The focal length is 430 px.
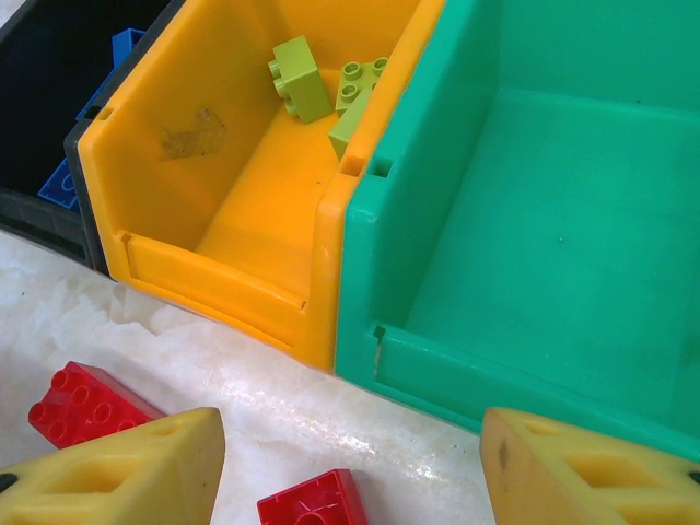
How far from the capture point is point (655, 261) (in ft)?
0.557

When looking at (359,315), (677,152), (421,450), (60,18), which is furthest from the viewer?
(60,18)

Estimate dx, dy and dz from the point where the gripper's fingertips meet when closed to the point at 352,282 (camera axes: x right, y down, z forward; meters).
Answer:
(0.000, -0.031, 0.038)

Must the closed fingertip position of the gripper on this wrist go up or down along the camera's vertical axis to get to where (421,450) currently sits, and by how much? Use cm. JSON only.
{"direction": "down", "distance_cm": 3.6}

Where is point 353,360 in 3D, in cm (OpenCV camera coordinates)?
(0.1, 3.1, 14.5)

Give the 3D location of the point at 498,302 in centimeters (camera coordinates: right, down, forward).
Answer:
(6.1, 1.5, 17.8)

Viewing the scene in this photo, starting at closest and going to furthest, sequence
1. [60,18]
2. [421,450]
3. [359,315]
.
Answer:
1. [359,315]
2. [421,450]
3. [60,18]

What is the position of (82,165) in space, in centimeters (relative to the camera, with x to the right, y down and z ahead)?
(-10.9, -4.1, 17.4)

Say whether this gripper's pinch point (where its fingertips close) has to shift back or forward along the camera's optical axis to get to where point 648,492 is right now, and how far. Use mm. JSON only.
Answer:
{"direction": "back", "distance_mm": 35}

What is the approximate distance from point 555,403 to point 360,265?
0.224ft

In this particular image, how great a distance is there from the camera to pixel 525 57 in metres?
0.202

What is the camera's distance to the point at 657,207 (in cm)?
17.8

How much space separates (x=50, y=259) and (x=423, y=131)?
0.249 m

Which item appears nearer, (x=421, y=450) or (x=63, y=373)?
(x=421, y=450)

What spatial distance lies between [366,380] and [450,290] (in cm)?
6.0

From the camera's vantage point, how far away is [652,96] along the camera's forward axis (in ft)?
0.633

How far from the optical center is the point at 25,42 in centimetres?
24.0

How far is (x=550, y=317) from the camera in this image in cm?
17.1

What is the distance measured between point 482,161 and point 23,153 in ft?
0.863

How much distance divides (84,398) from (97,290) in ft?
0.238

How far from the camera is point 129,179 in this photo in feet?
0.607

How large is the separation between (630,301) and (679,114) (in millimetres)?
95

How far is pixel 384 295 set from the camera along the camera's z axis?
144 millimetres

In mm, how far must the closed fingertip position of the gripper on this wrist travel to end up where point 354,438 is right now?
88

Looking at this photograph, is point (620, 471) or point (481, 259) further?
point (481, 259)

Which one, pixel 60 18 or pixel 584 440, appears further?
pixel 60 18

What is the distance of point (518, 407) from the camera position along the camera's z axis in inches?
5.01
